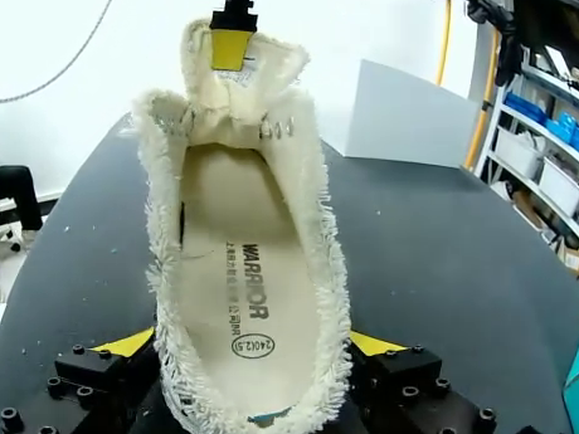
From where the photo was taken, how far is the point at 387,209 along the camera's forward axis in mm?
257

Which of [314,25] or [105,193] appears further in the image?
[314,25]

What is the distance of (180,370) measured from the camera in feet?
0.214

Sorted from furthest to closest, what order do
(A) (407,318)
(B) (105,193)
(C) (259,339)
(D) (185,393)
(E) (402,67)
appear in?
(E) (402,67) → (B) (105,193) → (A) (407,318) → (C) (259,339) → (D) (185,393)

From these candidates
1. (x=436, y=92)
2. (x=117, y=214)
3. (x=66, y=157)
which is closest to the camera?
(x=117, y=214)

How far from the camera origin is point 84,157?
1.280m

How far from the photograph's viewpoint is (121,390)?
0.057 m

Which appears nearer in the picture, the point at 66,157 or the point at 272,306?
the point at 272,306

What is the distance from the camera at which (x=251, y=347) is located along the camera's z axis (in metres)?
0.095

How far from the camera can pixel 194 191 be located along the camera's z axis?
154 mm

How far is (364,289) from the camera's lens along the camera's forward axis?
0.537 ft

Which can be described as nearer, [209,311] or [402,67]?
[209,311]

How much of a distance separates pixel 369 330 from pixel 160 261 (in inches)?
4.62

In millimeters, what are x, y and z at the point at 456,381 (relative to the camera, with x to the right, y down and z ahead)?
(104, 91, 111)

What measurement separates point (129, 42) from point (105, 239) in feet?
4.854

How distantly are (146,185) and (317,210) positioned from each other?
0.200 metres

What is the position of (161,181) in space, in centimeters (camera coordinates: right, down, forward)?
(-4.8, -1.4, 9.3)

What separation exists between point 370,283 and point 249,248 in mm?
88

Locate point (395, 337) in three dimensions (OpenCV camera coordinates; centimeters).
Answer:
(6.5, 6.8, 13.6)

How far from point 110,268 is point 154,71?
146.2 cm

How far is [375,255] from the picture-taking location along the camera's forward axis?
0.194 meters

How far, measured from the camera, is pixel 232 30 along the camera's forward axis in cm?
12.7

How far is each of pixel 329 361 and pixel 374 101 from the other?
34.4 centimetres
